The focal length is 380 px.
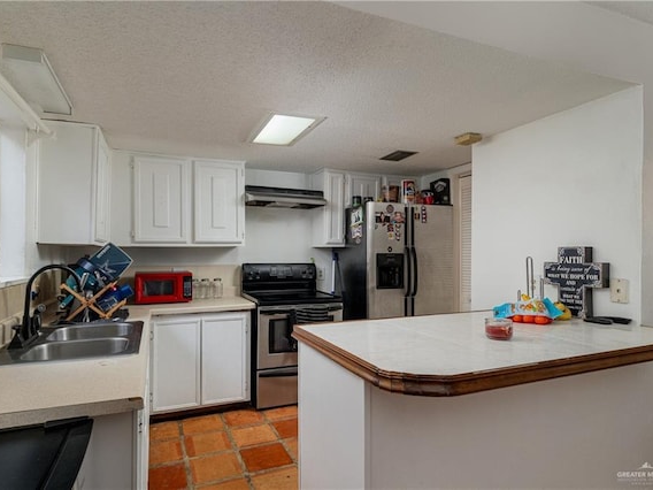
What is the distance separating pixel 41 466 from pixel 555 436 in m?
1.78

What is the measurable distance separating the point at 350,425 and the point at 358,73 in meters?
1.54

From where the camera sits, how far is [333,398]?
1.47 meters

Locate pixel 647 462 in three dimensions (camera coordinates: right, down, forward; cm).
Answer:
(148, 101, 180)

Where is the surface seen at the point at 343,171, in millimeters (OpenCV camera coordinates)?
(171, -768, 3982)

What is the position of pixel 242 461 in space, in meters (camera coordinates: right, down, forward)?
(-0.55, 1.40, 2.42)

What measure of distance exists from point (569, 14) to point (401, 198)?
2.33m

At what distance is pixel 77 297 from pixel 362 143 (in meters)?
2.24

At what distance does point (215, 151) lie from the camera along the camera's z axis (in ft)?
10.4

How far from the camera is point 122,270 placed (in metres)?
2.73

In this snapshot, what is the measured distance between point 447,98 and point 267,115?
1.06 meters

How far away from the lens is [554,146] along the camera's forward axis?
92.2 inches

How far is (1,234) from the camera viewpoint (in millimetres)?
2054

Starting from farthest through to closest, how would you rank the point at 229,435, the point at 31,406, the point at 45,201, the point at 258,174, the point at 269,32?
the point at 258,174 → the point at 229,435 → the point at 45,201 → the point at 269,32 → the point at 31,406

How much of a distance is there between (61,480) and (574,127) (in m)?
2.76

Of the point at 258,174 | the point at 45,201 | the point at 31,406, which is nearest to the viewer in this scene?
the point at 31,406

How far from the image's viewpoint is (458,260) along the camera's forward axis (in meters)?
3.89

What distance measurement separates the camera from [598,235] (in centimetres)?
208

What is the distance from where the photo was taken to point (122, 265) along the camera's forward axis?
8.97 ft

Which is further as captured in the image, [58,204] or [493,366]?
[58,204]

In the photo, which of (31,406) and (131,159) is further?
(131,159)

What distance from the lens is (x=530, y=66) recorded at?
179 cm

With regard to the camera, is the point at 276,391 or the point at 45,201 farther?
the point at 276,391
